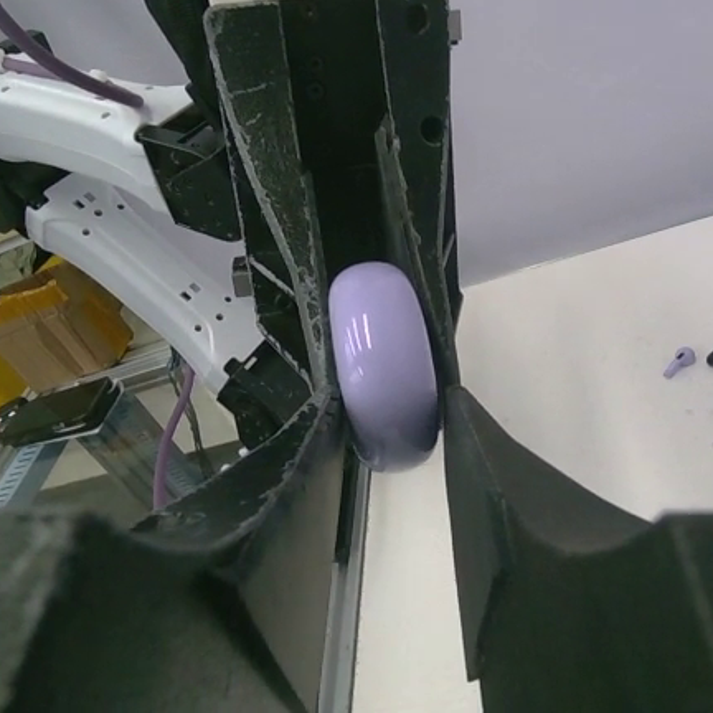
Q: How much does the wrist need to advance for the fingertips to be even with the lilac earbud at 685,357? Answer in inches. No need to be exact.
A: 9 inches
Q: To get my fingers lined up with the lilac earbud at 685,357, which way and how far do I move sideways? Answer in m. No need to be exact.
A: right by 0.23 metres
